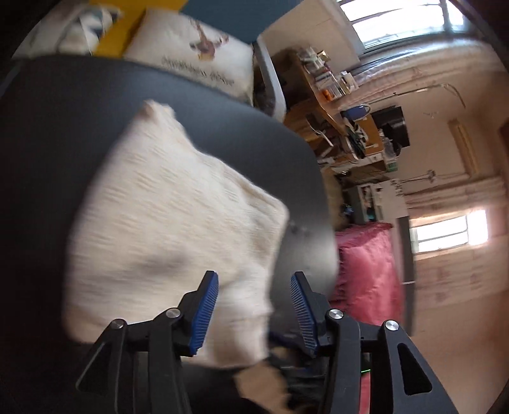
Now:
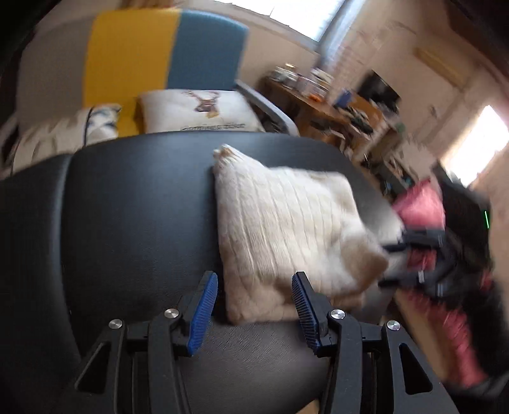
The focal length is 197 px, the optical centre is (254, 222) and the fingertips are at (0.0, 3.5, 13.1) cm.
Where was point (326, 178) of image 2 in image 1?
[261, 198]
